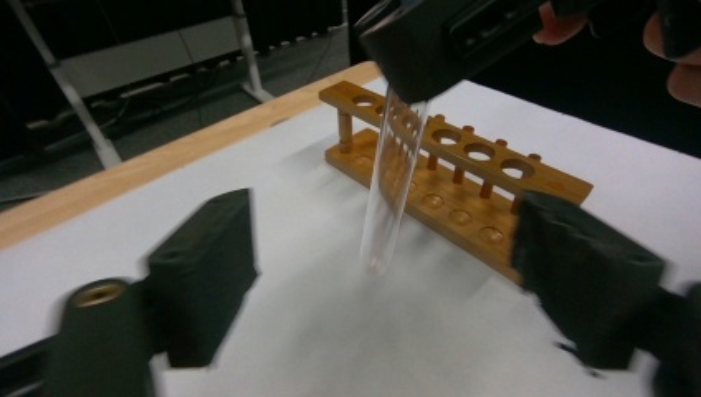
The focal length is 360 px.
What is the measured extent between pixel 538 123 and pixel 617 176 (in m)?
0.11

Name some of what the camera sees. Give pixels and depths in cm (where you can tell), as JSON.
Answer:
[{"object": "wooden tube rack", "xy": [462, 187], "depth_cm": 34.3}, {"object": "clear test tube", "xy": [389, 194]}]

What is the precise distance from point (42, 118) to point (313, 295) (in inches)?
83.39

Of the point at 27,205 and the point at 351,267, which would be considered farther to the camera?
the point at 27,205

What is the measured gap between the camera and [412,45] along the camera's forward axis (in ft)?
0.29

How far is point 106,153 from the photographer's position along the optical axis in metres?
1.51

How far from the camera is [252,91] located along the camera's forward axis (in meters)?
1.89

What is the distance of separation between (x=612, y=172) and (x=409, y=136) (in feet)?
1.22

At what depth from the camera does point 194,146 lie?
1.572ft

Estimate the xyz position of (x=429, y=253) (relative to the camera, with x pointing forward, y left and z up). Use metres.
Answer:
(0.305, -0.067, -0.046)

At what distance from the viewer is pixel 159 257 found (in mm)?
66

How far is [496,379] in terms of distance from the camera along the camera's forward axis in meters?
0.23

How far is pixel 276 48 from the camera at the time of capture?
2.36m

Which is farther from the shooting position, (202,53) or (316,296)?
(202,53)

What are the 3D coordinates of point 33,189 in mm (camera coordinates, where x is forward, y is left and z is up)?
(1411, 1254, 40)

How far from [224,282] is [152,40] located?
1.75m

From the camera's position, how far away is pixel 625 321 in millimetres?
65
